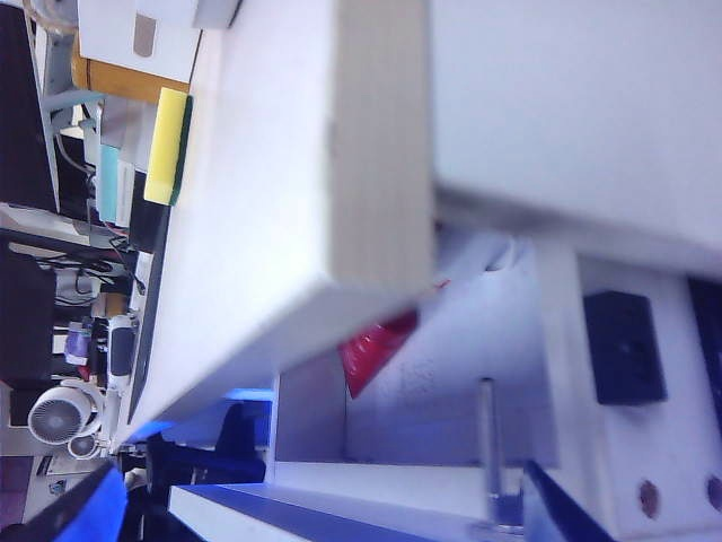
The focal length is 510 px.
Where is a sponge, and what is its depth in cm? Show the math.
Position in the image: (169, 141)
Edges: (160, 202), (177, 91)
Size in pixels = sqrt((177 - 160)^2 + (202 - 91)^2) = 112 px
Physical size ≈ 11.3 cm
Depth = focal length * physical size / size in pixels = 510 * 11.3 / 112 = 51.5 cm
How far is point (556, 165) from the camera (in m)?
0.116
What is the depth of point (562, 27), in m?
0.125
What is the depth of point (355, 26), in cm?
10.3
